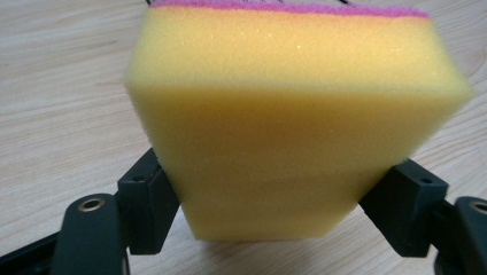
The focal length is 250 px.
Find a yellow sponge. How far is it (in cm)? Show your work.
Pixel: (293, 120)
Opposite edges: (140, 120), (445, 120)
Apparent span = 445 - 140 = 305 px
True span ≈ 5.9 cm
Distance from the camera = focal length × true span / apparent span = 250 × 5.9 / 305 = 4.8 cm
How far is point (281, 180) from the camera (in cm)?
6.9
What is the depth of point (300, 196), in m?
0.079
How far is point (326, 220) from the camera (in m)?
0.099
